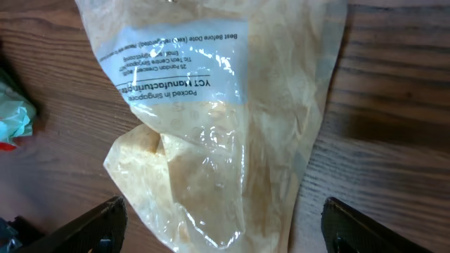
the bag @ column 218, row 65 gripper-relative location = left by 0.2 cm, then up by 5.6 cm, then forward by 1.7 cm
